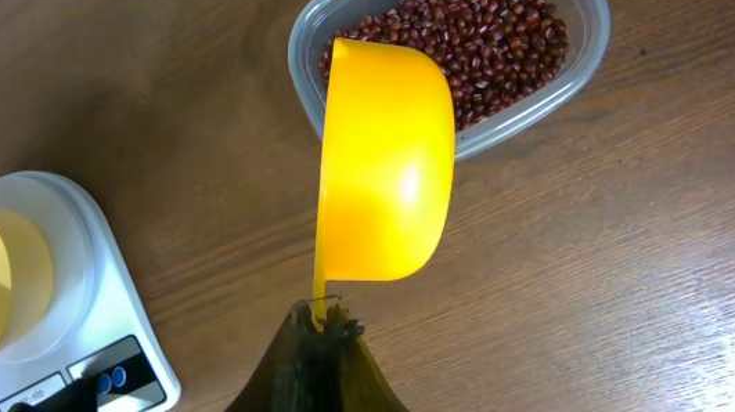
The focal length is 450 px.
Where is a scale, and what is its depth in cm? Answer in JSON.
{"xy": [92, 342], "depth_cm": 33.9}
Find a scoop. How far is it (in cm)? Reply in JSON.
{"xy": [389, 123], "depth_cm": 9.7}
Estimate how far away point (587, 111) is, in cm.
28.7
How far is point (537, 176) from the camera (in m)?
0.292
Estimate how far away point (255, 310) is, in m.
0.332
